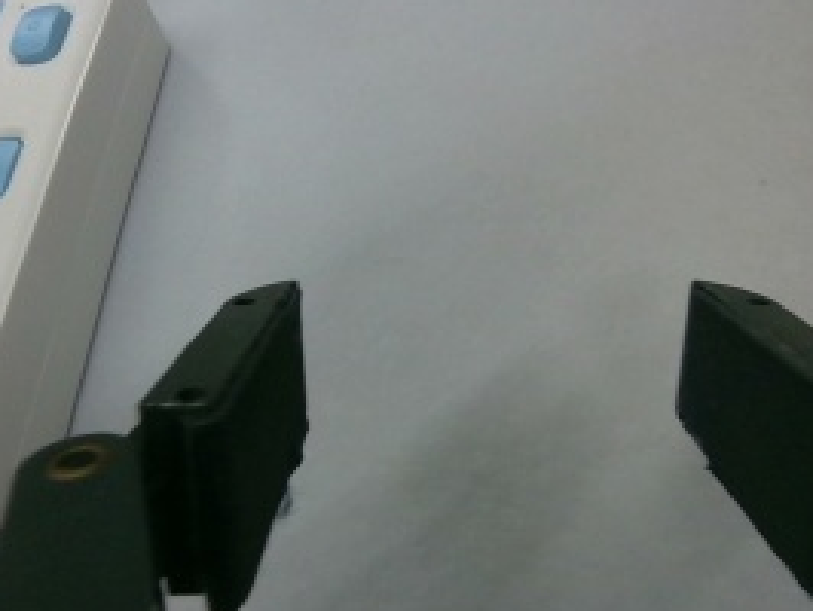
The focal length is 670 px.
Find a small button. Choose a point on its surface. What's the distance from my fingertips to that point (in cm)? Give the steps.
Where the fingertips would meet: at (496, 325), depth ≈ 11.4 cm
Small button: at (47, 22), depth ≈ 16.6 cm
Ahead = object depth - fingertip depth = 16.6 - 11.4 = 5.2 cm
Right of the fingertips ≈ -10.9 cm
Down from the fingertips ≈ -7.3 cm
Straight-line distance = √(ahead² + right² + down²) = √(5.2² + (-10.9)² + (-7.3)²) = 14.1 cm
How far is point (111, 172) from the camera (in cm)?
16.6
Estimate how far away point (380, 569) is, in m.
0.125
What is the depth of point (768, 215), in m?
0.148
